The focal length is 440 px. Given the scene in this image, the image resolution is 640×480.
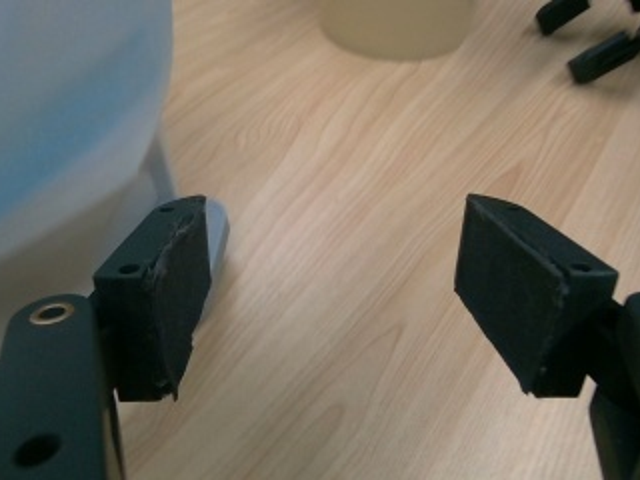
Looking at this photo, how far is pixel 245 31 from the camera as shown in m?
0.388

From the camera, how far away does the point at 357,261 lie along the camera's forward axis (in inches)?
9.36

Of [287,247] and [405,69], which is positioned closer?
[287,247]

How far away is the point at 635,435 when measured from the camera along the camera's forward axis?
6.7 centimetres

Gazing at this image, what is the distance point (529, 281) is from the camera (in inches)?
3.32

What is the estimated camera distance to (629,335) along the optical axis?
70 millimetres

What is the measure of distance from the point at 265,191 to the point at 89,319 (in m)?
0.200

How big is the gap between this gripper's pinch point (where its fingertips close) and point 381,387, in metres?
0.116

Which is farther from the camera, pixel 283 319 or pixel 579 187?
pixel 579 187

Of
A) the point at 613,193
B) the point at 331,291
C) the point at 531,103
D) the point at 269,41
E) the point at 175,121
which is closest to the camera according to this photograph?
the point at 331,291

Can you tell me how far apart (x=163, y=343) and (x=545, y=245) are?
7.4cm

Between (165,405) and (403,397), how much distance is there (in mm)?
105

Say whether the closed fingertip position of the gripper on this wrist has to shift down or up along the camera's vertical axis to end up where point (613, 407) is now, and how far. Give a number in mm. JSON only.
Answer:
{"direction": "down", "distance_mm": 32}

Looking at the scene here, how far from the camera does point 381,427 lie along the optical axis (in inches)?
7.30

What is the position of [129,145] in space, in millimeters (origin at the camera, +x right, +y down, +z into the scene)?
(-54, -27, 121)

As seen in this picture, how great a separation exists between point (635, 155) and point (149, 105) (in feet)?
1.033

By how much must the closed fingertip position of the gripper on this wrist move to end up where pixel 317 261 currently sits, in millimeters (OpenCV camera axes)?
(-3, 16, 129)

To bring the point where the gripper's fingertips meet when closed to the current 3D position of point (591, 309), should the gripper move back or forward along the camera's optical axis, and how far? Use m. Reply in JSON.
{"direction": "back", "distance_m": 0.032}

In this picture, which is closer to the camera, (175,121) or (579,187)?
(579,187)

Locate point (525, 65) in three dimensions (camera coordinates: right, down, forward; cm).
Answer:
(17.1, -14.6, 36.7)

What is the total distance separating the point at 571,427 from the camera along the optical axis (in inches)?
7.39

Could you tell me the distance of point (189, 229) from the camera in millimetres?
95

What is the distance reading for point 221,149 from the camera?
0.949 feet

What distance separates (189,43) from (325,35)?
4.70 inches

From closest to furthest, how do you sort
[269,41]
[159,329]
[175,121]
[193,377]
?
1. [159,329]
2. [193,377]
3. [175,121]
4. [269,41]

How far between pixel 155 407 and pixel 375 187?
6.80 inches

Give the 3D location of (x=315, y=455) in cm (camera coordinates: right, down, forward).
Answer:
(-0.2, 8.9, 17.8)
